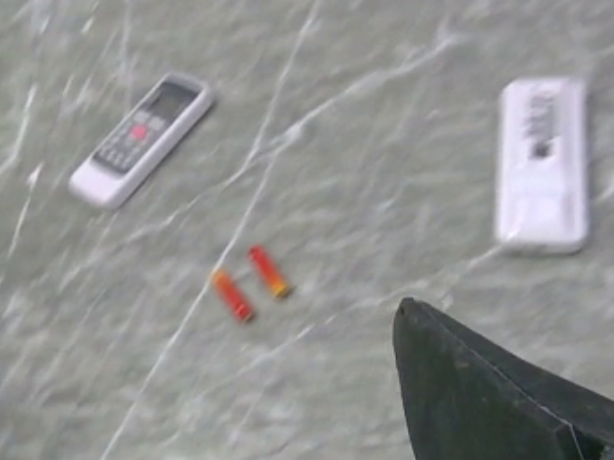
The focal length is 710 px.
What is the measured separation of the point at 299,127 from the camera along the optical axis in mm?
549

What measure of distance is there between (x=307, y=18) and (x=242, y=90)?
92mm

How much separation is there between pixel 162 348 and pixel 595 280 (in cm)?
26.9

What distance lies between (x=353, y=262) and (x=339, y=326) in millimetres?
47

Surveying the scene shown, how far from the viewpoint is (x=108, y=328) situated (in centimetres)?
48.5

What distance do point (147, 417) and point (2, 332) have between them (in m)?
0.149

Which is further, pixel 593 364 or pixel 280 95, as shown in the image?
pixel 280 95

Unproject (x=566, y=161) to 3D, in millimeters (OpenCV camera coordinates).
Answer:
(158, -42, 456)

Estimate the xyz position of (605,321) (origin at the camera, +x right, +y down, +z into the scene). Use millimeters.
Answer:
(164, 51, 414)

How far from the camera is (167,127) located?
56.0 centimetres

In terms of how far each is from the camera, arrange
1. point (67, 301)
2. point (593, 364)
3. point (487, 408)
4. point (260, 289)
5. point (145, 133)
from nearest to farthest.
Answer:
point (487, 408) → point (593, 364) → point (260, 289) → point (67, 301) → point (145, 133)

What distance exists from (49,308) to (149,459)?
0.494 feet

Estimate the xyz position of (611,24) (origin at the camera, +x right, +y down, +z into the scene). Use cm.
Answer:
(21.7, -14.8, 53.5)

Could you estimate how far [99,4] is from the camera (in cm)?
71.4

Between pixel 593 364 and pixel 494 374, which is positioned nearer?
pixel 494 374

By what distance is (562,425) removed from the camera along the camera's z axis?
0.277 ft

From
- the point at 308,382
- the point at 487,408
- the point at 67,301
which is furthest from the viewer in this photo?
the point at 67,301

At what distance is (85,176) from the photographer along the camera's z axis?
554mm

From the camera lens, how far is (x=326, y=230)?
490 millimetres

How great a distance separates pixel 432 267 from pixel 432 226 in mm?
31

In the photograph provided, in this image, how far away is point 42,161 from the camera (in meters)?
0.600

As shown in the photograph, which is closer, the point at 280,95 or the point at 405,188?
the point at 405,188

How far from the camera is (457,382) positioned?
0.372 feet
